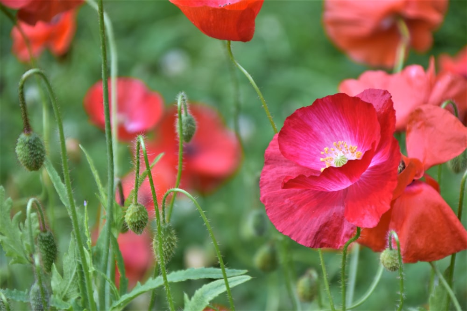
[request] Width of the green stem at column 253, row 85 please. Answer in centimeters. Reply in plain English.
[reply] In reality, the green stem at column 253, row 85 is 0.2 centimetres wide.
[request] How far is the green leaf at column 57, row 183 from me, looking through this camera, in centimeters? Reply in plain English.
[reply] Measured from the camera, the green leaf at column 57, row 183 is 48.8 centimetres away.
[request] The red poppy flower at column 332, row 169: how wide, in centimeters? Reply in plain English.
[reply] To fit around the red poppy flower at column 332, row 169, the fingers should spread 6.2 centimetres.
